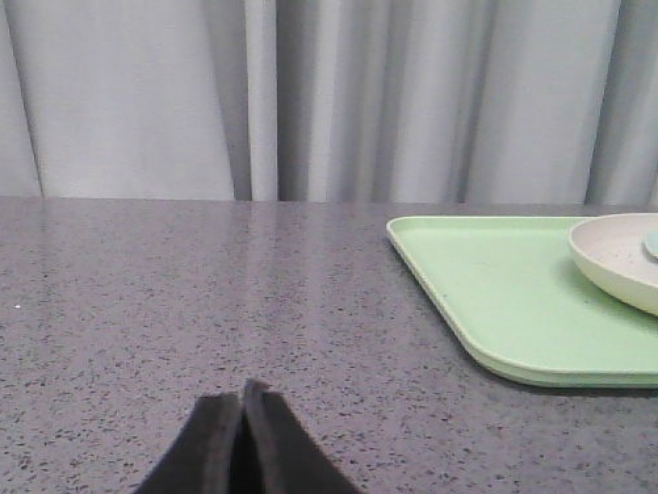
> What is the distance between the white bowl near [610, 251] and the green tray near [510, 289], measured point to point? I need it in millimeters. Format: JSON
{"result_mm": 103}
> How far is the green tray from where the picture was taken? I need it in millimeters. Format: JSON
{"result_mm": 416}
